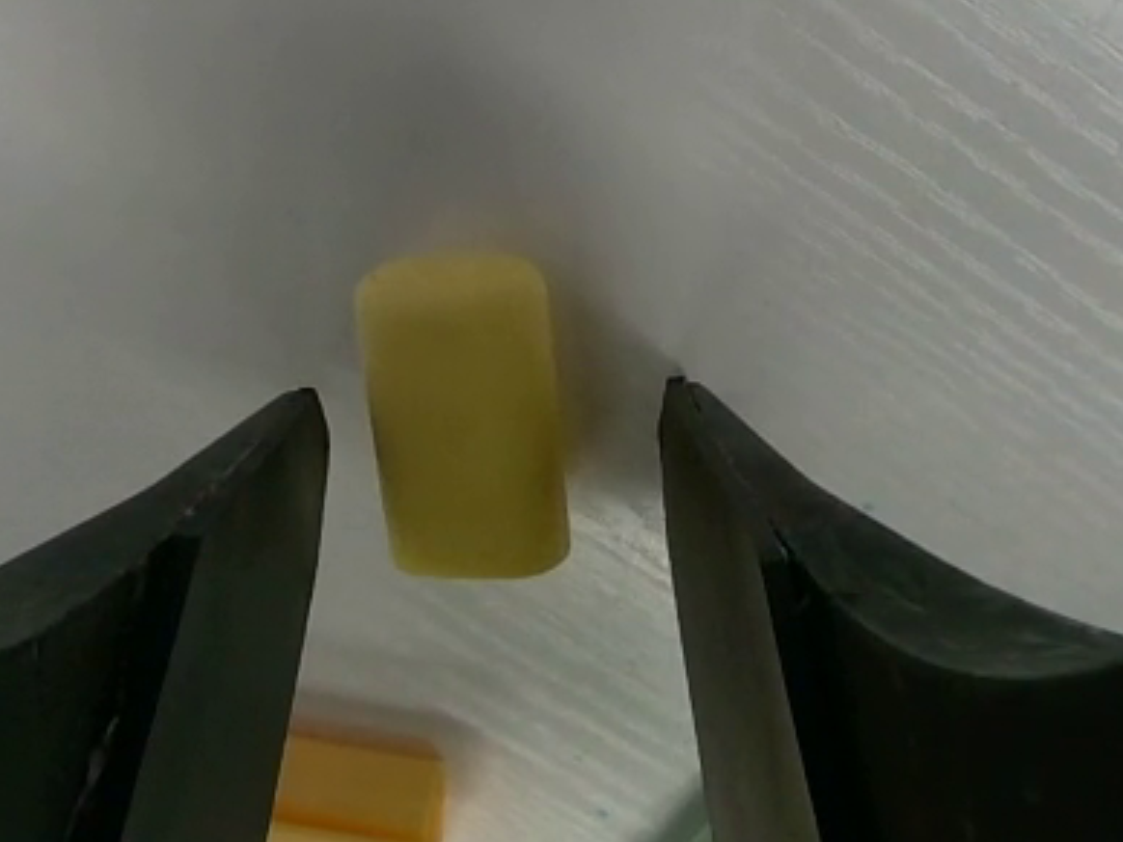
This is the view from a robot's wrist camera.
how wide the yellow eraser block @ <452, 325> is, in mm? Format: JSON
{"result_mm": 23}
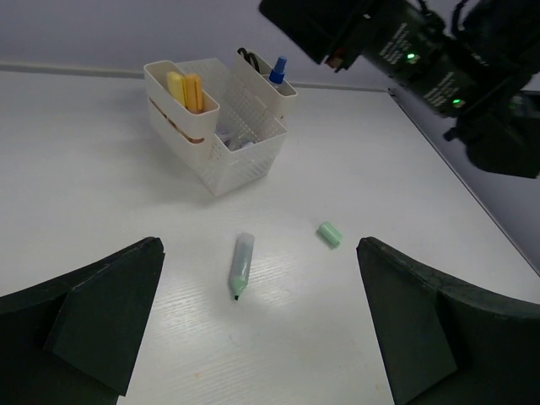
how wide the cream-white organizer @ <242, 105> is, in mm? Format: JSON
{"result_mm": 193}
